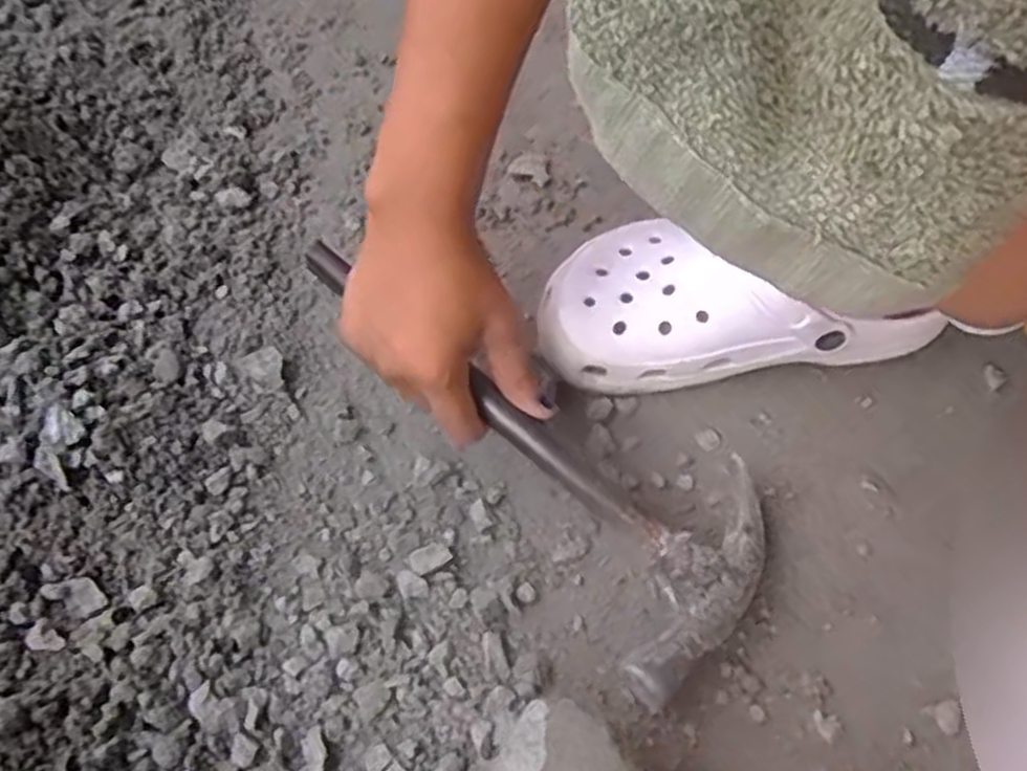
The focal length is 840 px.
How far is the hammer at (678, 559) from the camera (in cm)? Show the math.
Edges: (314, 244), (664, 709)
Physical size across the view ~ 30.5 cm
Size in pixels = sqrt((664 - 314)**2 + (709 - 244)**2) = 582 px
Distance = focal length * physical size / size in pixels = 840 * 30.5 / 582 = 44.0 cm
